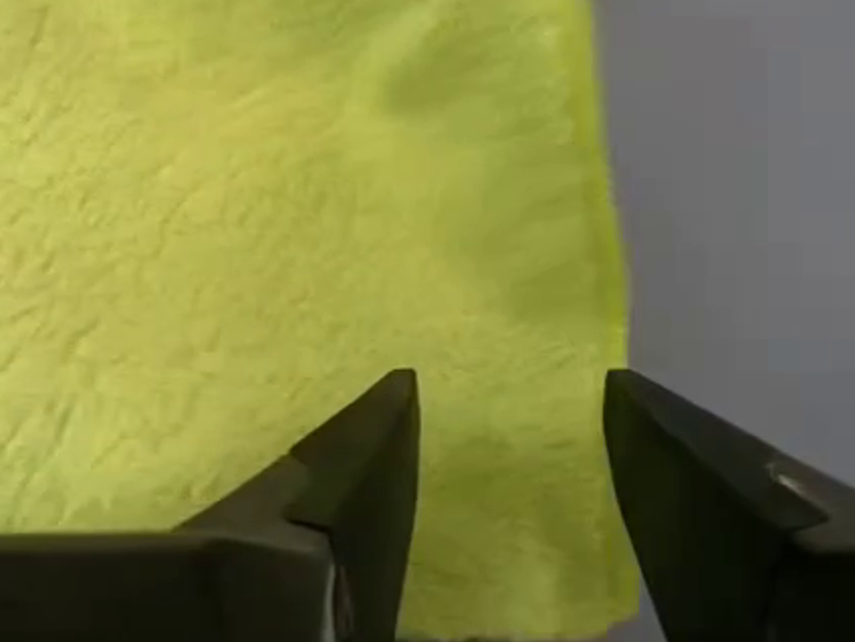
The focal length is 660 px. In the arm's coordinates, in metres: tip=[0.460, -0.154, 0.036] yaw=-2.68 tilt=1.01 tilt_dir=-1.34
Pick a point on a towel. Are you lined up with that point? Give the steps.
Towel: pixel (206, 170)
Where the gripper would land, going straight down: (476, 438)
Gap right in the image ≈ -0.058 m
Gap up in the image ≈ 0.047 m
Image right, in the arm's axes = (cos(yaw), sin(yaw)) = (cos(-2.68), sin(-2.68)) = (-0.895, -0.445)
Image up, in the arm's axes = (-sin(yaw), cos(yaw)) = (0.445, -0.895)
Move = gap right × image right + gap up × image up = -0.058 × (-0.895, -0.445) + 0.047 × (0.445, -0.895) = (0.073, -0.016) m
Target = tip + move = (0.460, -0.154) + (0.073, -0.016) = (0.533, -0.170) m
Distance to move = √(0.073² + (-0.016)²) = 0.075 m
Lined up (within 0.02 m)? 0.075 ≥ 0.02, so no
